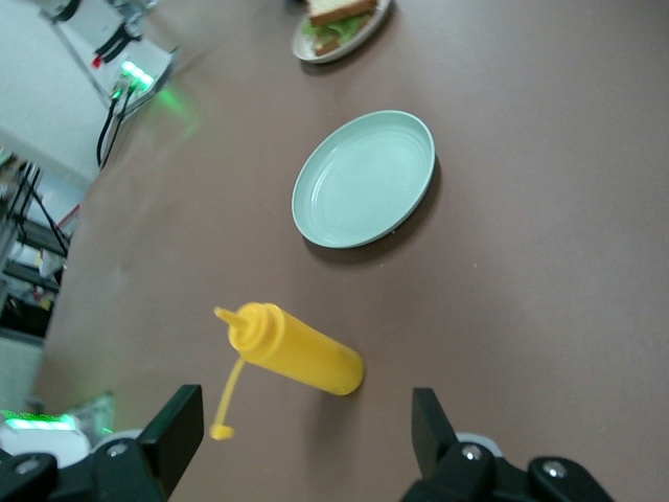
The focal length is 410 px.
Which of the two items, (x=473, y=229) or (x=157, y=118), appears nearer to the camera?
(x=473, y=229)

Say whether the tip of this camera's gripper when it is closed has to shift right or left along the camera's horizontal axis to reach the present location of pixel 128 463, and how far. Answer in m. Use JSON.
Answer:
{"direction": "left", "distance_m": 0.043}

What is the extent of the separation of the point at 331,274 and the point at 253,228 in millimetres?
180

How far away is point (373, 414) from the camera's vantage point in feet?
1.237

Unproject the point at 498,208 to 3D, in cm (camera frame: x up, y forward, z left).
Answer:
(4.4, 40.4, -16.1)

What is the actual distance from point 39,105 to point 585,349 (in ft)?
4.721

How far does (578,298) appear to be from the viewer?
0.329 m

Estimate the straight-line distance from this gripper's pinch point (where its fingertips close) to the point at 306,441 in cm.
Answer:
27.1

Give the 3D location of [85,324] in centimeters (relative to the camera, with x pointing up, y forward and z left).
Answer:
(-13.3, 74.5, 46.8)

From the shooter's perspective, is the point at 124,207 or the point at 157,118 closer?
the point at 124,207

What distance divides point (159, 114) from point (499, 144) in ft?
2.917

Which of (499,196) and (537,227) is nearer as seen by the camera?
(537,227)

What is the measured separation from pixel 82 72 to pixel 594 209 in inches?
62.62

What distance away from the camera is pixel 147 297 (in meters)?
0.673

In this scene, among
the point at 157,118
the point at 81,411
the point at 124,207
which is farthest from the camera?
the point at 157,118

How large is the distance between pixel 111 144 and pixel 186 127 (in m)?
0.360

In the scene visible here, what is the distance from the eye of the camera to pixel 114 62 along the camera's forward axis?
109.8 centimetres

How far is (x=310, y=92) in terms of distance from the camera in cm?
68.7

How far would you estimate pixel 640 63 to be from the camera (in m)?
0.392

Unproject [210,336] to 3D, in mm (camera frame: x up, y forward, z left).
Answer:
(-113, 548, 172)

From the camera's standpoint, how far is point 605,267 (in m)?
0.328

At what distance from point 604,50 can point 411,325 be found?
1.154ft

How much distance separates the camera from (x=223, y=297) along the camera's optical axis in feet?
1.867

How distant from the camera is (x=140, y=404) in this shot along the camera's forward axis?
0.563 meters

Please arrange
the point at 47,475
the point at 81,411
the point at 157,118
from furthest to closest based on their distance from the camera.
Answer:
1. the point at 157,118
2. the point at 81,411
3. the point at 47,475

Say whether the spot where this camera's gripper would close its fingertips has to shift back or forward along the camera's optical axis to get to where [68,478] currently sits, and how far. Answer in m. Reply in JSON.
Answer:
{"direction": "back", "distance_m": 0.060}

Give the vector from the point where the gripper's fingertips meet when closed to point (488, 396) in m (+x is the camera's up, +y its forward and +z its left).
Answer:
(-0.059, 0.168, -0.136)
